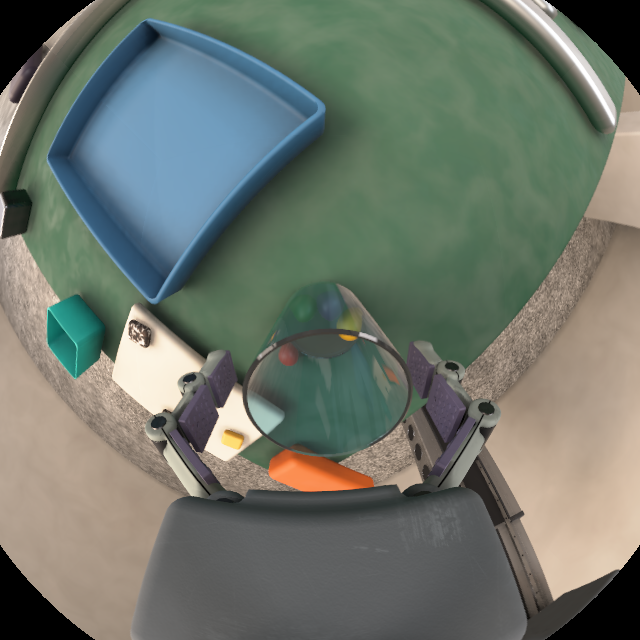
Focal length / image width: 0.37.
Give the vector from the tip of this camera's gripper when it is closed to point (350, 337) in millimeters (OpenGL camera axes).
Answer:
(19, 14, -10)

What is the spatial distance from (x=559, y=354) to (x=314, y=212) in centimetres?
197.3

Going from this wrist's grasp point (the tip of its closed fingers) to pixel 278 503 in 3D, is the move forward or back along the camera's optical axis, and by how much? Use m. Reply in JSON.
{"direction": "back", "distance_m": 0.095}

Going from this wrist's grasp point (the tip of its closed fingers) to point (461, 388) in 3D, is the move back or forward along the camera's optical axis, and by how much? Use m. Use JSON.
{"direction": "back", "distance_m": 0.047}

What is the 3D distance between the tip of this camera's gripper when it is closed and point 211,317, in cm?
9.3

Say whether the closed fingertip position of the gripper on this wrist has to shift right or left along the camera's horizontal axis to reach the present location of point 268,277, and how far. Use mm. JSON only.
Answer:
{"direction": "left", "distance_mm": 36}

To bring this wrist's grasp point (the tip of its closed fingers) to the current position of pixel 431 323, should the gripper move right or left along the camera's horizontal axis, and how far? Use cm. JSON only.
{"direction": "right", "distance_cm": 8.8}

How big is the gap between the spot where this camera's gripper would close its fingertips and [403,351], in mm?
81

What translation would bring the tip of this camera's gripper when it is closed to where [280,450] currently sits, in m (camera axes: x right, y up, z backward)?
(-0.043, -0.118, -0.091)

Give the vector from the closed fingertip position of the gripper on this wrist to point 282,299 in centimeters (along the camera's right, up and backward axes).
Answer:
(-2.7, 4.0, -2.7)

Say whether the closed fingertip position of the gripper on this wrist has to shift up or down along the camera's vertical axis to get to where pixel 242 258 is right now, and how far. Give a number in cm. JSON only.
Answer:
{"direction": "up", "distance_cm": 6.7}

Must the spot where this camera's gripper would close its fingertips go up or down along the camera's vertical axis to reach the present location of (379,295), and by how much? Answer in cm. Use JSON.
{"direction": "up", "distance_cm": 4.3}

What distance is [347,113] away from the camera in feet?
0.38

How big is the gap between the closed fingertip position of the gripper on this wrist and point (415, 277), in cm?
9.1

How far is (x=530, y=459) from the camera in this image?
0.84 m

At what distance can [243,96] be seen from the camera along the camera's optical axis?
10.3 cm

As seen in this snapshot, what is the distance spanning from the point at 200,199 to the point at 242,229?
0.126 ft

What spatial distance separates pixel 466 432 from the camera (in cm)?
6.7

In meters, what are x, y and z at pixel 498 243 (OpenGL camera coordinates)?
(0.146, 0.062, -0.147)

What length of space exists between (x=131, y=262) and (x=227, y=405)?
0.450 ft
